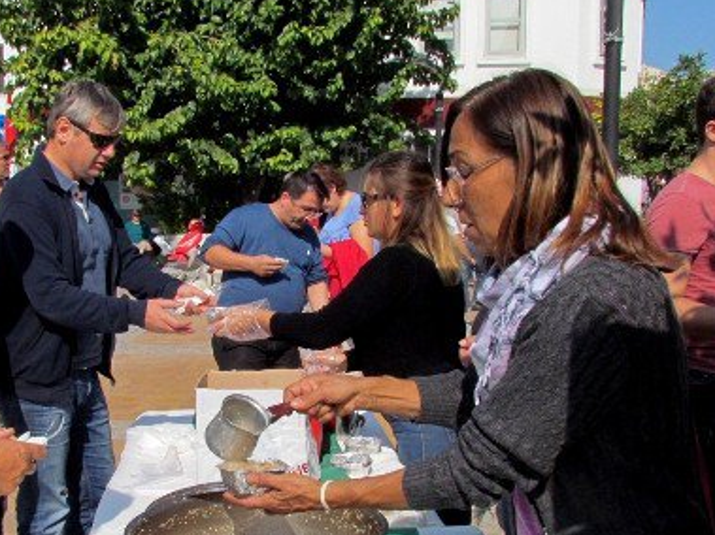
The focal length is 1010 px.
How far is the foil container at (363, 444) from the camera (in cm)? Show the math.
Edges: (339, 443), (381, 446)
Actual size ~ 13.9 cm
Size in pixels = sqrt((381 - 339)**2 + (446 - 443)**2) = 42 px
Distance from the camera = focal length * actual size / size in pixels = 1010 * 13.9 / 42 = 334.3 cm
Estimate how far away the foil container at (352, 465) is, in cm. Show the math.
Edges: (330, 462), (372, 462)
Actual size ~ 13.0 cm
Size in pixels = 372 - 330 = 42 px
Distance from the camera = focal length * actual size / size in pixels = 1010 * 13.0 / 42 = 312.6 cm
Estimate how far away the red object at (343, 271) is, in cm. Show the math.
Edges: (335, 241), (335, 296)
Actual size ~ 31.5 cm
Size in pixels = 296 - 241 = 55 px
Distance from the camera = focal length * actual size / size in pixels = 1010 * 31.5 / 55 = 578.5 cm
